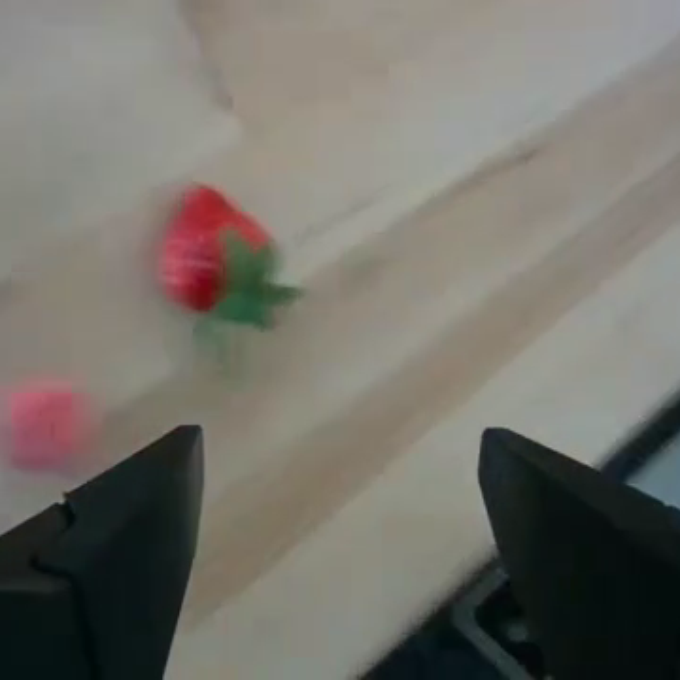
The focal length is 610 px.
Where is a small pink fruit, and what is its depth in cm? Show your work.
Pixel: (42, 424)
Opposite edges: (45, 380), (45, 469)
Size in pixels = 469 − 380 = 89 px
True size ≈ 2.7 cm
Depth = focal length × true size ÷ size in pixels = 610 × 2.7 ÷ 89 = 18.5 cm
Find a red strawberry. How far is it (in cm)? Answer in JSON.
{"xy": [214, 255], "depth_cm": 19.5}
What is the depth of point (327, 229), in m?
0.211
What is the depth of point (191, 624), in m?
0.211
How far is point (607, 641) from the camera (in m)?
0.072
